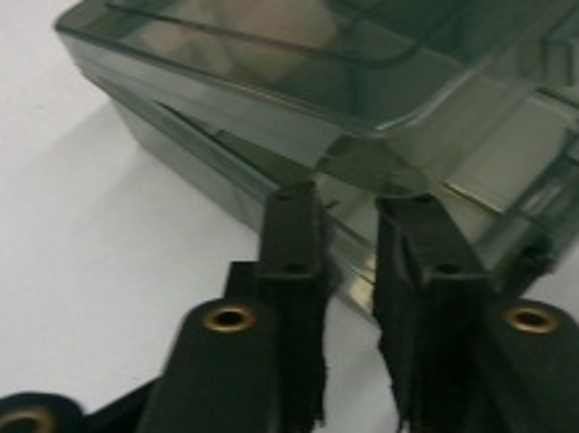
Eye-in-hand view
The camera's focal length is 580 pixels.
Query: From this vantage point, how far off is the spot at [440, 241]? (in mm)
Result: 86 mm
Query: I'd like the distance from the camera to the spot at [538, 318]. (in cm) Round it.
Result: 7 cm
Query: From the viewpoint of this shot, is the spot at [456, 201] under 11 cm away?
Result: no
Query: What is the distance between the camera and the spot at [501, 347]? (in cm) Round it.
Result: 7 cm
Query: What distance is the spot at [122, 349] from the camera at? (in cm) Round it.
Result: 15 cm
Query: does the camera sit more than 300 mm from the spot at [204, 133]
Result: no
